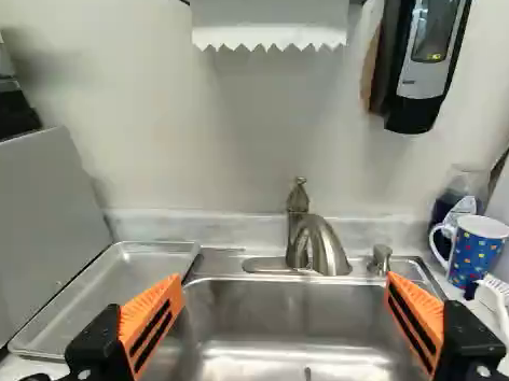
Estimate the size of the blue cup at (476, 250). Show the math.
Physical size ≈ 11.8 cm
Opposite edges: (459, 218), (488, 271)
Size in pixels = √((488 − 459)² + (271 − 218)²) = 60 px
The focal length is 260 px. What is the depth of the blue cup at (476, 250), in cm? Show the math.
Depth = focal length × physical size ÷ size in pixels = 260 × 11.8 ÷ 60 = 51.1 cm
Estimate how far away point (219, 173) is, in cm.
62.9
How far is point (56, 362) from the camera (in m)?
0.419
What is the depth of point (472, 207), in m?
0.545
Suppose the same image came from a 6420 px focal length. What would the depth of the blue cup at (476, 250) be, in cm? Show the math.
Depth = focal length × physical size ÷ size in pixels = 6420 × 11.8 ÷ 60 = 1262.6 cm
